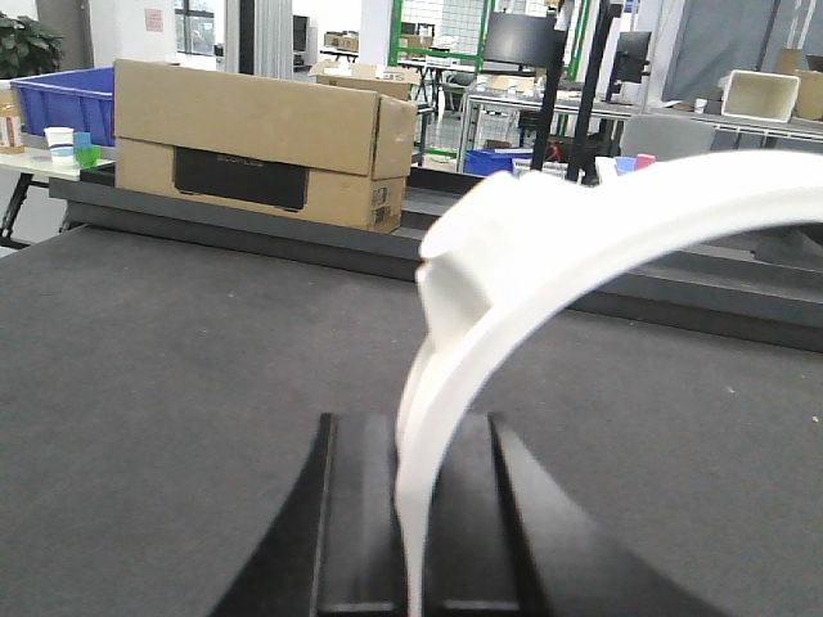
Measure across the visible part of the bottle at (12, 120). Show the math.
Actual span: about 15.7 cm
Opposite edges: (12, 90), (12, 152)
Apparent span = 152 - 90 = 62 px
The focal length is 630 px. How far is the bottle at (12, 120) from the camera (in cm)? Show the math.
Distance = focal length * actual span / apparent span = 630 * 15.7 / 62 = 159.5 cm
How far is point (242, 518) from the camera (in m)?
0.534
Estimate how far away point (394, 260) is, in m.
1.032
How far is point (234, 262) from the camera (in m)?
1.045
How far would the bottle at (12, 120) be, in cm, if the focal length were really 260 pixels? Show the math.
Distance = focal length * actual span / apparent span = 260 * 15.7 / 62 = 65.8 cm
